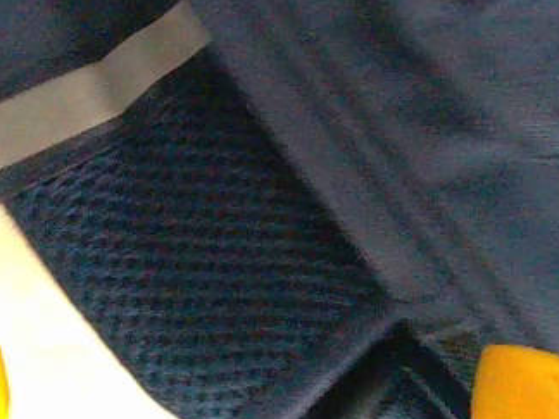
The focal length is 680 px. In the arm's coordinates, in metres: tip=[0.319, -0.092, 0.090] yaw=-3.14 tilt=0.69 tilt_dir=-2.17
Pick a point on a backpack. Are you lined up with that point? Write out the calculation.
Backpack: pixel (356, 42)
Going straight down, the gripper lands at: (162, 331)
Gap right in the picture ≈ 0.023 m
Gap up in the picture ≈ 0.051 m
Picture right, in the arm's axes = (cos(yaw), sin(yaw)) = (cos(-3.14), sin(-3.14)) = (-1.000, -0.002)
Picture up, in the arm's axes = (-sin(yaw), cos(yaw)) = (0.002, -1.000)
Move = gap right × picture right + gap up × picture up = 0.023 × (-1.000, -0.002) + 0.051 × (0.002, -1.000) = (-0.023, -0.051) m
Goal = tip + move = (0.319, -0.092) + (-0.023, -0.051) = (0.296, -0.143) m
Length of the move = √((-0.023)² + (-0.051)²) = 0.056 m
Lined up (within 0.02 m)? 0.056 ≥ 0.02, so no
